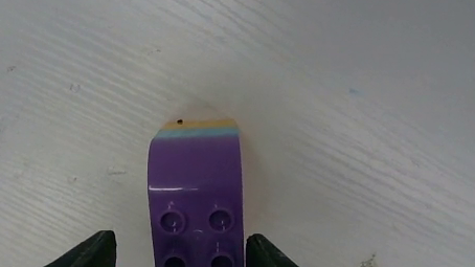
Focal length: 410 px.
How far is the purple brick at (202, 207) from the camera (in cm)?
13.4
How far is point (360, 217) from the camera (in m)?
0.194
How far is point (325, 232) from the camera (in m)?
0.197
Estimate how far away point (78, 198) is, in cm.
19.8
